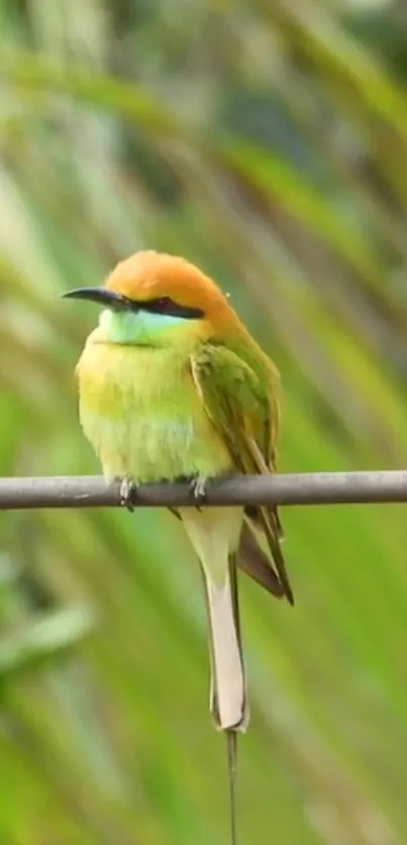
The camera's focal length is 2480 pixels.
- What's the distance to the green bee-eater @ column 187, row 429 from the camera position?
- about 79.6 cm
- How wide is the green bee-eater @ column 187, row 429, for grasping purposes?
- about 5.9 cm
